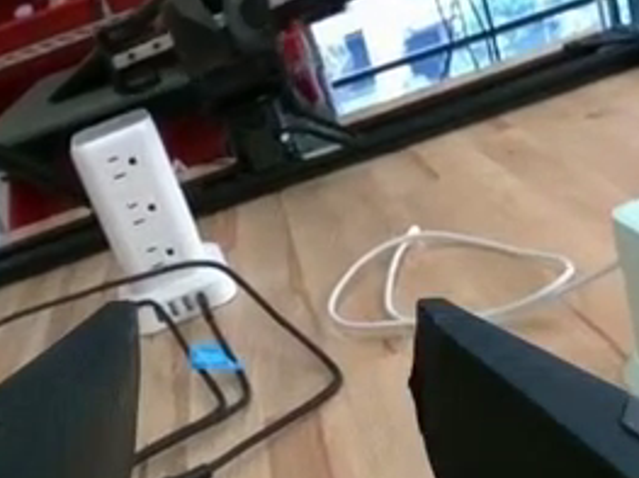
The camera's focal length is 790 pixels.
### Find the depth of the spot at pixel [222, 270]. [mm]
556 mm

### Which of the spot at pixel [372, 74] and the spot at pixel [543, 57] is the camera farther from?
The spot at pixel [372, 74]

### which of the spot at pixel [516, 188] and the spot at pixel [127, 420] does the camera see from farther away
The spot at pixel [516, 188]

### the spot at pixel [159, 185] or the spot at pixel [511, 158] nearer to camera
The spot at pixel [159, 185]

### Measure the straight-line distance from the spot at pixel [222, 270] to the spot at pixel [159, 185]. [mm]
75 mm

